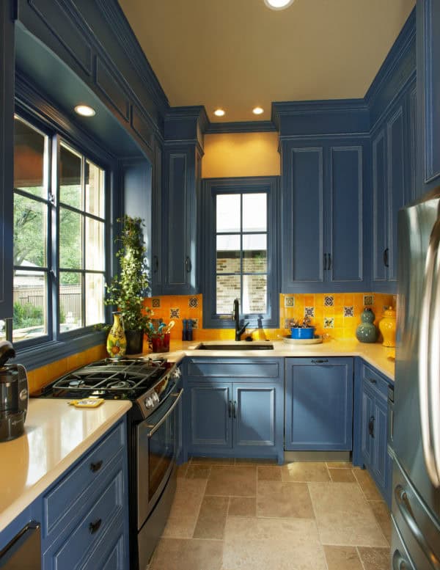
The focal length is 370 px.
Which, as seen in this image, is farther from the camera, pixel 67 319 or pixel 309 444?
pixel 309 444

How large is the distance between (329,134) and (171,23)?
1.59m

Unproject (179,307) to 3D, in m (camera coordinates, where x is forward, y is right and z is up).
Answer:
(3.51, -0.39, -0.22)

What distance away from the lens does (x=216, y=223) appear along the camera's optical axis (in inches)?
140

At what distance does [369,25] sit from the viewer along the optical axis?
2186 millimetres

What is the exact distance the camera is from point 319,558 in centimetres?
190

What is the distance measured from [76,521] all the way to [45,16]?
5.98ft

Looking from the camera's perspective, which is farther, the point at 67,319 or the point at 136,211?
the point at 136,211

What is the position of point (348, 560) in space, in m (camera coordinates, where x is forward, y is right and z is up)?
(1.89, 0.66, -1.41)

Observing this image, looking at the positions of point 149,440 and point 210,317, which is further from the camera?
point 210,317

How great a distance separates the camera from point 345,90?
9.66 feet

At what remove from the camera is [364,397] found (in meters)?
2.72

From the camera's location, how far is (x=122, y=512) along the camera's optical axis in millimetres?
1593

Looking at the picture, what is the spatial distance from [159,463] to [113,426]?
60 centimetres

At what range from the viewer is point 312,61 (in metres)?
2.54

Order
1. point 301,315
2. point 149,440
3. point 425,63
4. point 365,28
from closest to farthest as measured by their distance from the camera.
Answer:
1. point 425,63
2. point 149,440
3. point 365,28
4. point 301,315

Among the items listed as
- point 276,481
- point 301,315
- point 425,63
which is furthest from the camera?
point 301,315

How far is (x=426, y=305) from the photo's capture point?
43.9 inches

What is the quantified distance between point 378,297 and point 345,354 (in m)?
0.83

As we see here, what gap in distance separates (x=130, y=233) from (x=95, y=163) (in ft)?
1.77

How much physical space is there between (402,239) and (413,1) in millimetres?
1503

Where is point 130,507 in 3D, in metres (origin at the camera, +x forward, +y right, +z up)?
(1.65, -0.40, -0.99)

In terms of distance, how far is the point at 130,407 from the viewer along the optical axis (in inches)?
64.8
